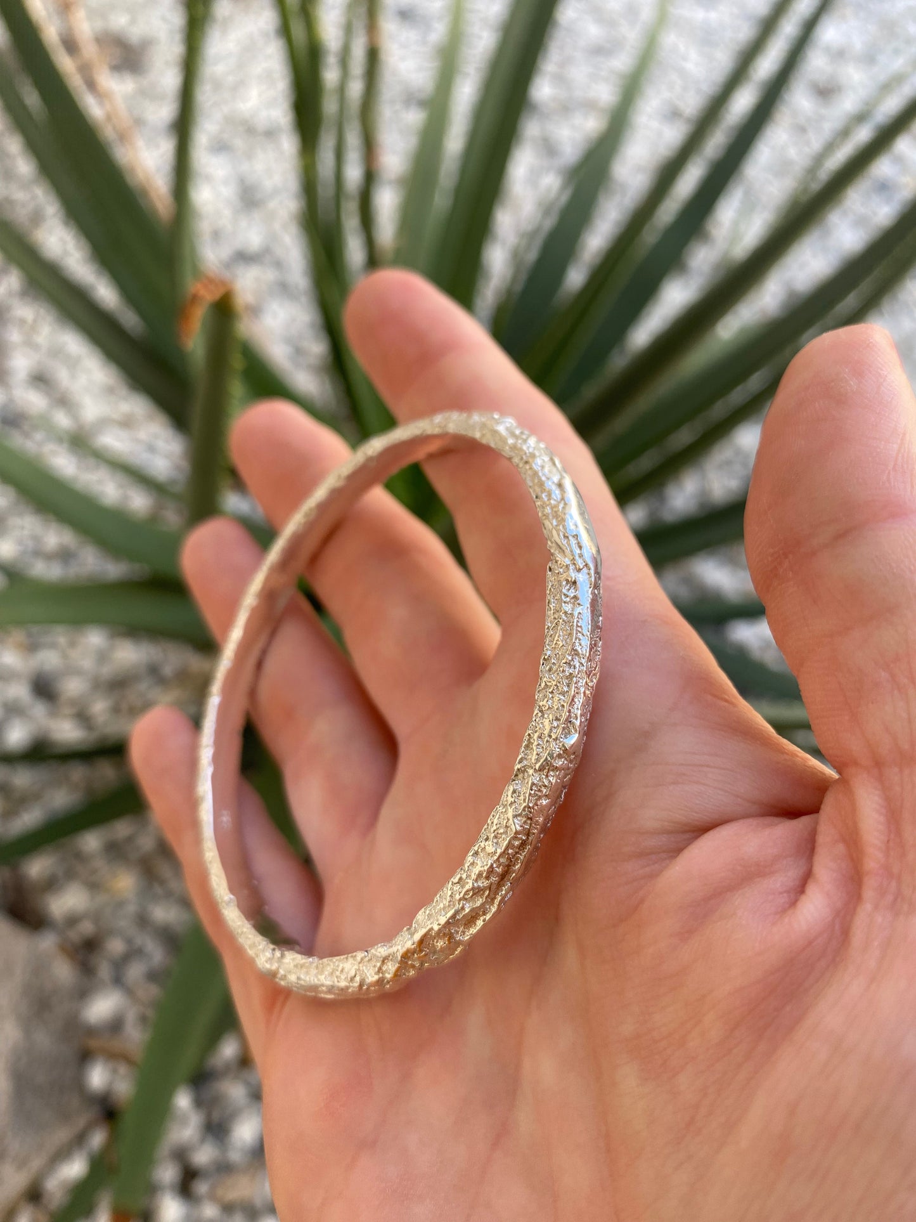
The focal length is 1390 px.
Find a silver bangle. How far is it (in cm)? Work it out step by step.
Location: (540, 735)
Endpoints: (325, 994), (506, 417)
Apparent size = √((506 - 325)² + (994 - 417)²) = 605 px
Real size ≈ 6.7 cm
Distance from the camera = focal length × real size / apparent size = 1390 × 6.7 / 605 = 15.4 cm
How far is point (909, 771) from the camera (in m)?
0.124
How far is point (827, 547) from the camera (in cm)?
13.1
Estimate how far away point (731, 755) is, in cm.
14.1
